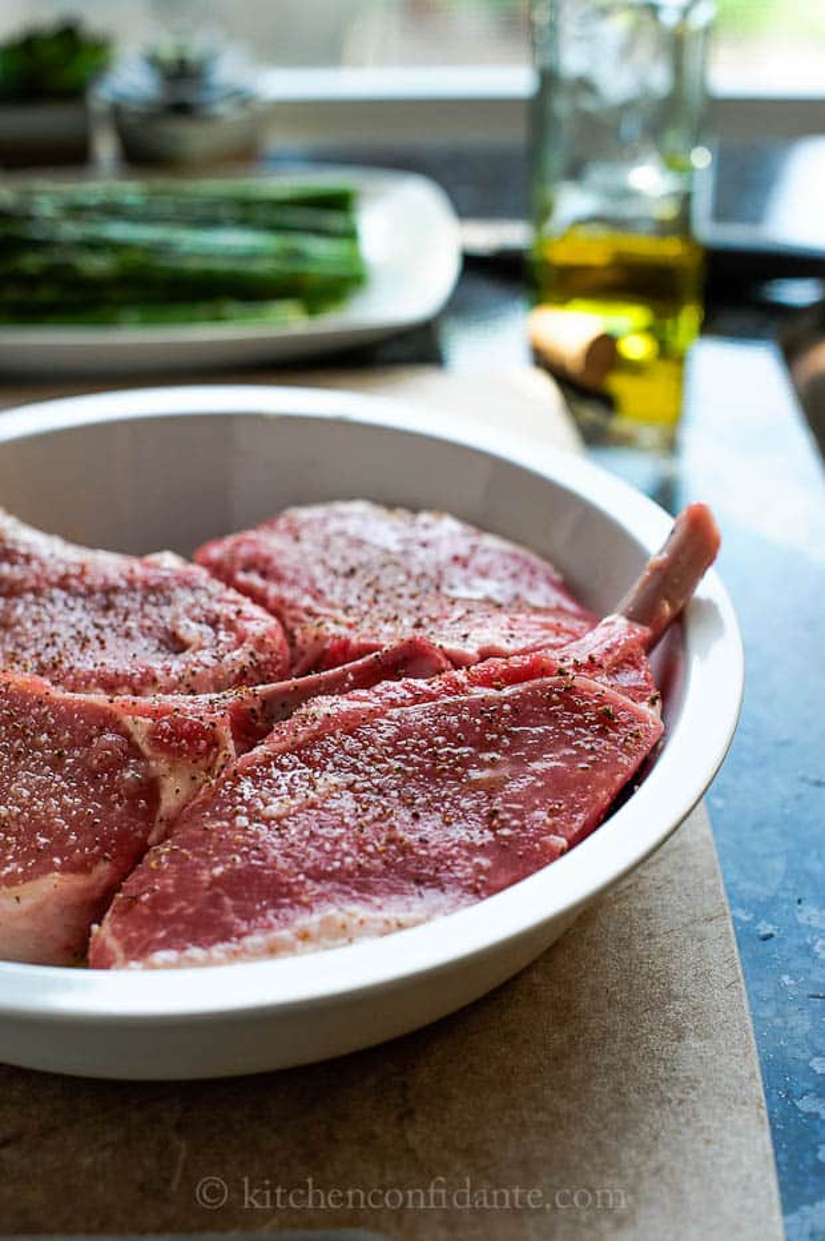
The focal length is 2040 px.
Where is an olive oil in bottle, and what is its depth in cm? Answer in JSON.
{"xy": [634, 317], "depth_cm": 76.2}
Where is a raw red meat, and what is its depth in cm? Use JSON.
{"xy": [409, 794], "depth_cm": 49.7}
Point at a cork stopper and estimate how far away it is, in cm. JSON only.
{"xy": [572, 345], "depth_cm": 73.9}
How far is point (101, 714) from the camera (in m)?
0.51
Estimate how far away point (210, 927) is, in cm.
47.5
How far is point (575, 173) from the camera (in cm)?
76.8
